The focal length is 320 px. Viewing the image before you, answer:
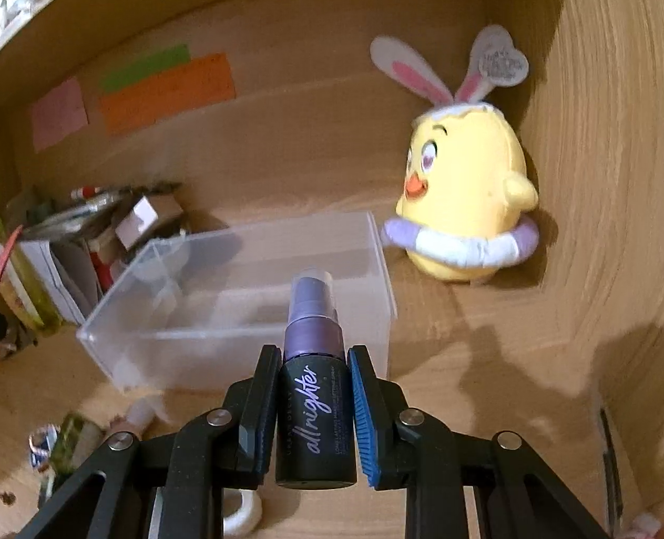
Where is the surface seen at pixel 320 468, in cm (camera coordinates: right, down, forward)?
(-0.2, 5.7, 8.1)

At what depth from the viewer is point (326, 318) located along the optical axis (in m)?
0.12

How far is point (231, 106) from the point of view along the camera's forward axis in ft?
1.16

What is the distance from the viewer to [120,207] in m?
0.34

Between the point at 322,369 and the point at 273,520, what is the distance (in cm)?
13.9

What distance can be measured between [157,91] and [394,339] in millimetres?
412

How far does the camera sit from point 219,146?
0.38 metres

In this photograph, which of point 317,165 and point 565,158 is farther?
point 317,165

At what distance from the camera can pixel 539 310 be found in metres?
0.28

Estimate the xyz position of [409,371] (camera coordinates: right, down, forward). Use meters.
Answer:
(0.063, 0.081, 0.248)

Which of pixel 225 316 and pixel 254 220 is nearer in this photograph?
pixel 225 316

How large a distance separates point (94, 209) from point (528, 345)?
19.42 inches

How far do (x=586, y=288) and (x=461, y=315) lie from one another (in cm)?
12.5

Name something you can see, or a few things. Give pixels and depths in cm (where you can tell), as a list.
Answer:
- yellow plush chick (465, 200): 25.5 cm
- small black spray bottle (314, 432): 8.8 cm
- white tape roll (242, 517): 14.0 cm
- clear plastic bin (189, 348)

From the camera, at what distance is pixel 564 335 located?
0.791ft

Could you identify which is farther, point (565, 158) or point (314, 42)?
point (314, 42)

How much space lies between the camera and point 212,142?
38.0cm

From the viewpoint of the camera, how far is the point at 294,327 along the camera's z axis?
0.395ft
